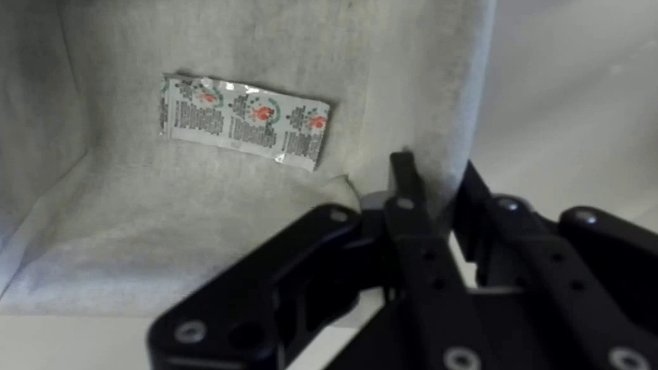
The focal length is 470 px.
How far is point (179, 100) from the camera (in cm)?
22.9
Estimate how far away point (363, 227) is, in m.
0.126
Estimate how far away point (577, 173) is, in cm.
34.7
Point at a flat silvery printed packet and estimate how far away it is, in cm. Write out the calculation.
Position in the image: (245, 121)
Edges: (159, 101), (326, 138)
Size in the image = sqrt((326 - 159)^2 + (138 - 101)^2) = 171 px
Physical size ≈ 8.4 cm
Distance from the camera = focal length * physical size / size in the image = 470 * 8.4 / 171 = 23.1 cm
